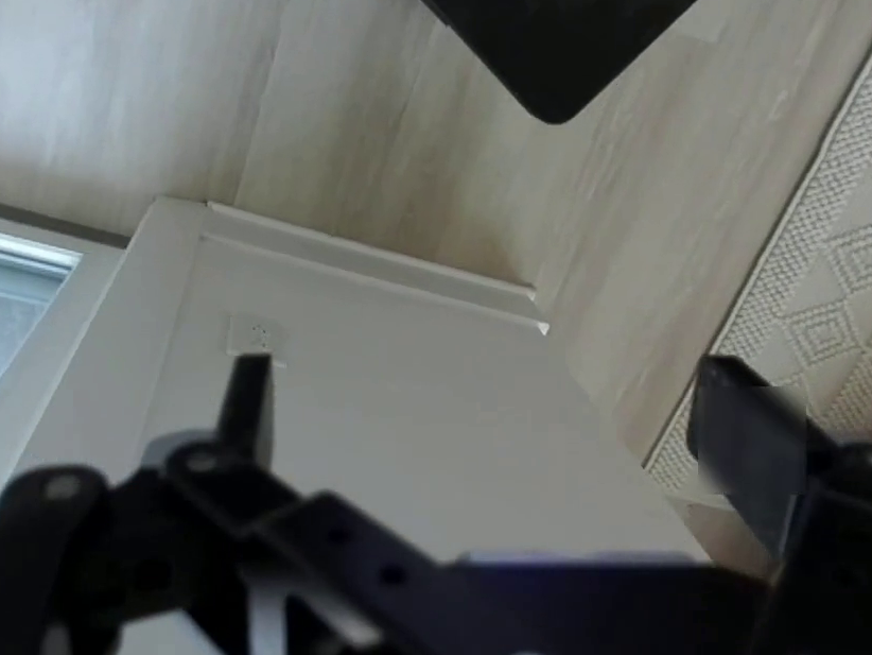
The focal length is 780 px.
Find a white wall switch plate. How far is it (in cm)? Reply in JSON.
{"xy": [255, 337], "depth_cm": 92.3}
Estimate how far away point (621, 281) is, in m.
1.455
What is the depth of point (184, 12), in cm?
121.3
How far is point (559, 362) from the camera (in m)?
1.186
